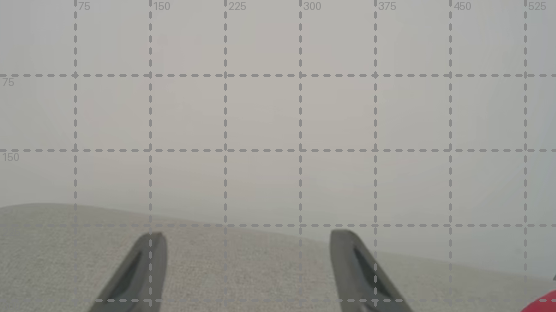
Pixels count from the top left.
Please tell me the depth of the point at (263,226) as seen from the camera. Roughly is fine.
Looks like 75 cm.

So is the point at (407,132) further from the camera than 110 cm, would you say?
No.

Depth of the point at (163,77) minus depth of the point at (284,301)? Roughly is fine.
27 cm behind.

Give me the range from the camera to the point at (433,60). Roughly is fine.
That's 68 cm.

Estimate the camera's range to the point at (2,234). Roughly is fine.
Somewhere near 44 cm.

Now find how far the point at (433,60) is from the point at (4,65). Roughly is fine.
I get 67 cm.

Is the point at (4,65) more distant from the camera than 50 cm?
Yes.

